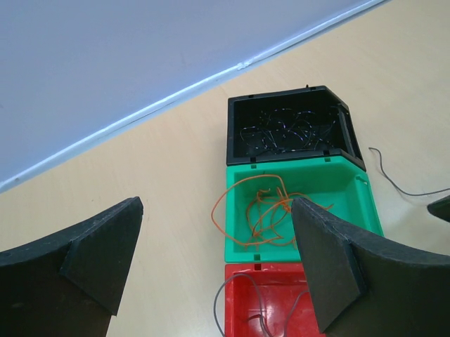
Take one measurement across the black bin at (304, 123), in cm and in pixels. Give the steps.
Actual span ≈ 18.4 cm
Opposite edges: (227, 123), (353, 128)
Apparent span = √((353 − 227)² + (128 − 123)²) = 126 px
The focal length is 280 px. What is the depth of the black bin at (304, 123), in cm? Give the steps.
Distance from the camera = focal length × actual span / apparent span = 280 × 18.4 / 126 = 40.9 cm
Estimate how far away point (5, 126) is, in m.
0.455
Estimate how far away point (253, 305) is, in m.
0.322
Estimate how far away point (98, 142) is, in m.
0.530
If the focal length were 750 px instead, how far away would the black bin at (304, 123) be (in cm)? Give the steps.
Distance from the camera = focal length × actual span / apparent span = 750 × 18.4 / 126 = 109.5 cm
